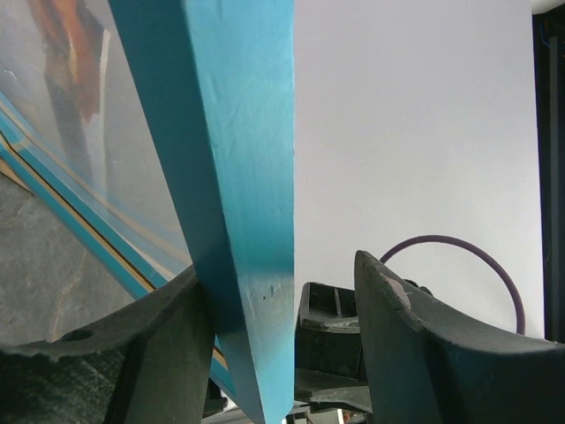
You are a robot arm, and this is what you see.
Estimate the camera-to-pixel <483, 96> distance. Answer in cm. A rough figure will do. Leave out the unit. 84
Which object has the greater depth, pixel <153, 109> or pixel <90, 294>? pixel <90, 294>
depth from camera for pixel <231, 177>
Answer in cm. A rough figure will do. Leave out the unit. 8
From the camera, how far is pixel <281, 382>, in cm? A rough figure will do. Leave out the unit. 16
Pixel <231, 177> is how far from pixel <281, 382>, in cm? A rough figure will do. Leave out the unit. 11
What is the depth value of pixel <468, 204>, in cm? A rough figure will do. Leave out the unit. 87
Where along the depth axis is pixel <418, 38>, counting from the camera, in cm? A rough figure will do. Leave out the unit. 80
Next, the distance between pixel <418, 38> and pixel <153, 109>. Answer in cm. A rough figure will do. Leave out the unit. 86
